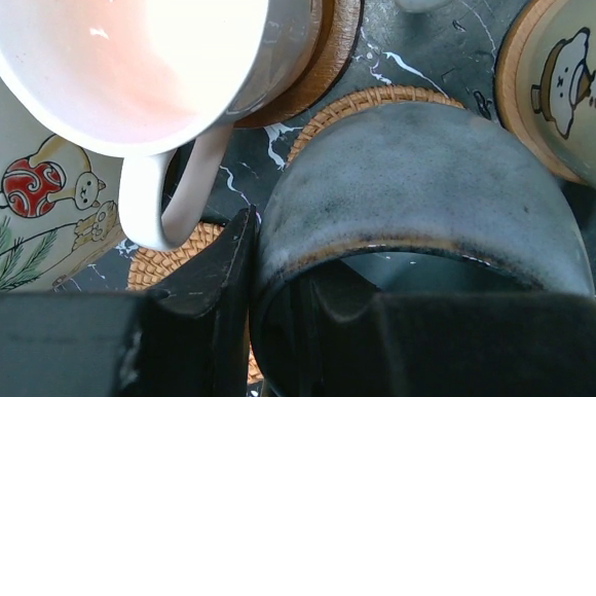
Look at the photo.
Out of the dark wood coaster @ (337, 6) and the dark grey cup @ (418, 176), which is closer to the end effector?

The dark grey cup.

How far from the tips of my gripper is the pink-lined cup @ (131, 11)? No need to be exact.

About 91 mm.

